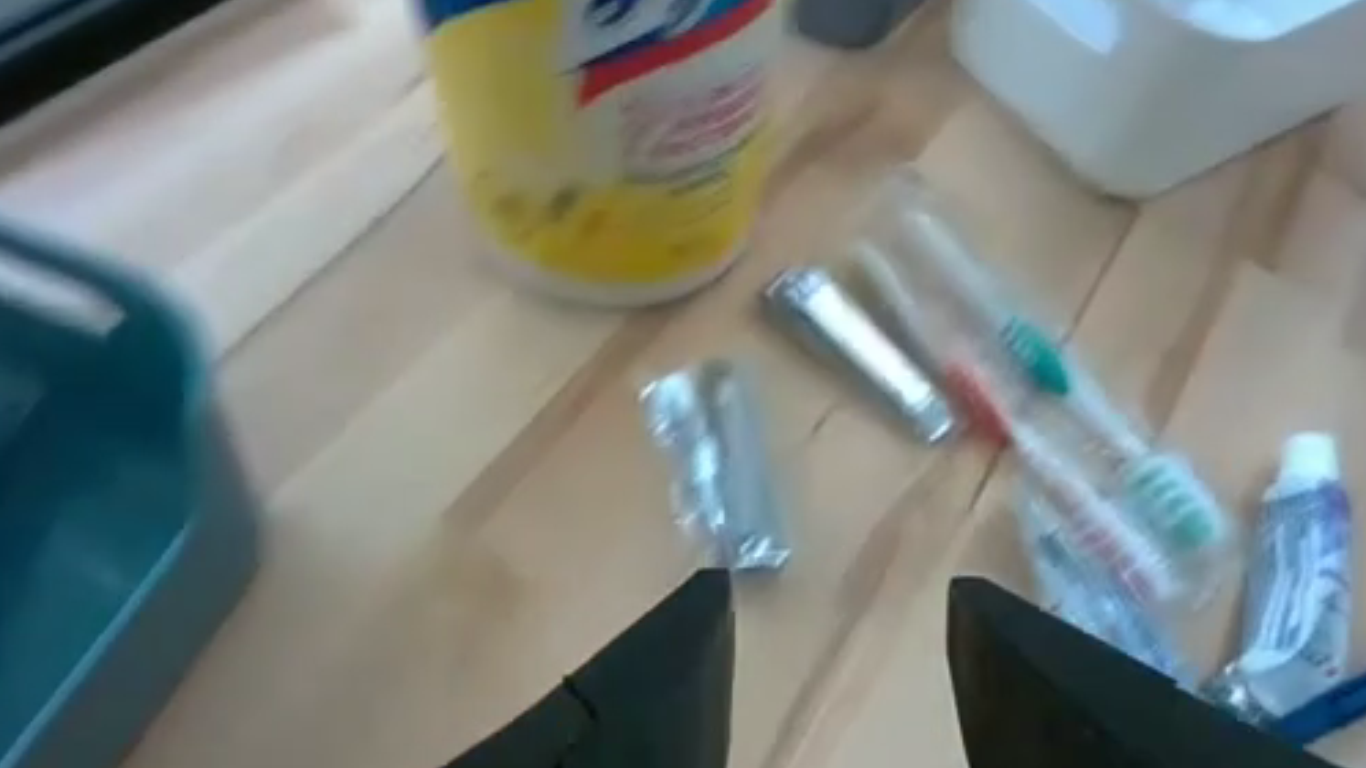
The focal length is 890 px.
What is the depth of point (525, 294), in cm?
30.7
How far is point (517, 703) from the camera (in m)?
0.243
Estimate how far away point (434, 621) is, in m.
0.251
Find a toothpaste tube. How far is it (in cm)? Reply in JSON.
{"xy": [1287, 667], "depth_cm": 25.7}
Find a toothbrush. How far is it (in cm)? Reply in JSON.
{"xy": [1172, 500], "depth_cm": 28.2}
